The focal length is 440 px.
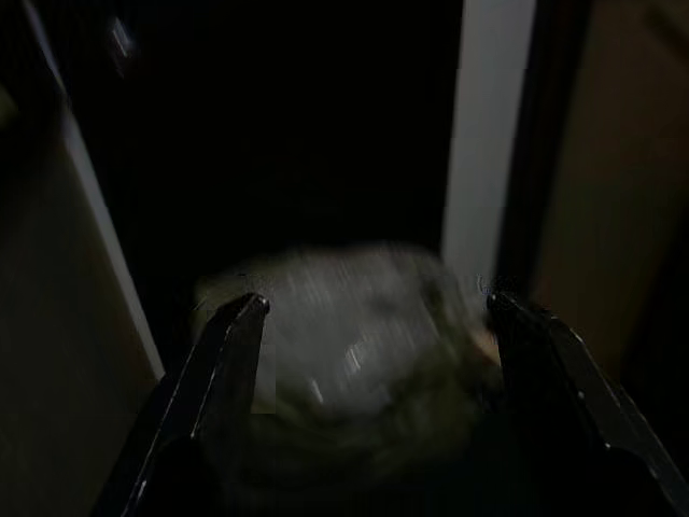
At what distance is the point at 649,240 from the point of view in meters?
0.881

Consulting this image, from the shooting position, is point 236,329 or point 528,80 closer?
point 236,329

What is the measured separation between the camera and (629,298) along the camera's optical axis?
36.67 inches

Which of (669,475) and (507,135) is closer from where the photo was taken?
(669,475)

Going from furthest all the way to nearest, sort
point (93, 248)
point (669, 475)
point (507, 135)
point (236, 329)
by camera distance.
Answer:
point (507, 135) > point (93, 248) > point (236, 329) > point (669, 475)

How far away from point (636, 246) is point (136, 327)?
3.449ft

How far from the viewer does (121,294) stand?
84.8cm

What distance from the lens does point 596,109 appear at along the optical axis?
907 millimetres

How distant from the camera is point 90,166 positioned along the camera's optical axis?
79.4cm

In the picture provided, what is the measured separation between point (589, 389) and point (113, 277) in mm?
895

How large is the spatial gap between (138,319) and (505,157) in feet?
2.932

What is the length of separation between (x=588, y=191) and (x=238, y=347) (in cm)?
102.9

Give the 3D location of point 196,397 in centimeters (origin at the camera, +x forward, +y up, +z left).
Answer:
(7.2, -2.3, 2.5)

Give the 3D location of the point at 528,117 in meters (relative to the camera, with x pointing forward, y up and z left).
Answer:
(0.990, 0.314, -0.407)

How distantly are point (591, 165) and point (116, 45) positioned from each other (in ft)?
3.112

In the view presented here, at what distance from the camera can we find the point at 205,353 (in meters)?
0.082

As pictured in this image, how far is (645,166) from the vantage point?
86.7cm

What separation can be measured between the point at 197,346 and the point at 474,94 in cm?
98.9

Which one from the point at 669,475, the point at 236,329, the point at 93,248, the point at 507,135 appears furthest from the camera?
the point at 507,135

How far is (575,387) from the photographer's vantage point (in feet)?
0.243

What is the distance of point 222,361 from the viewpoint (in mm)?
82

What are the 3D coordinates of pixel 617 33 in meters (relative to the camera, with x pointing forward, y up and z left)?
(0.867, 0.443, -0.535)

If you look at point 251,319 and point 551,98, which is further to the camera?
point 551,98
